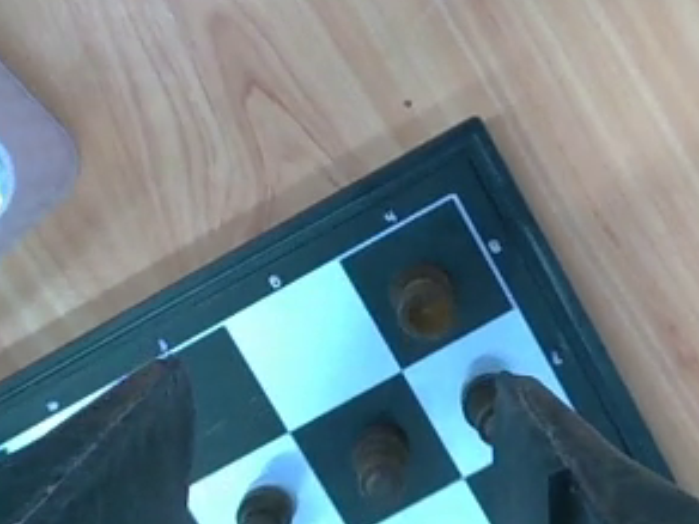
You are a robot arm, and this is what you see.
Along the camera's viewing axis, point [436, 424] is 11.2 inches out.
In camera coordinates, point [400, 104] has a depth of 11.5 inches.
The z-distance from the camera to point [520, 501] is 4.5 inches.
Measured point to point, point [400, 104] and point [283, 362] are 3.1 inches apart.
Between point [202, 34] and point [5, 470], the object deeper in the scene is point [202, 34].
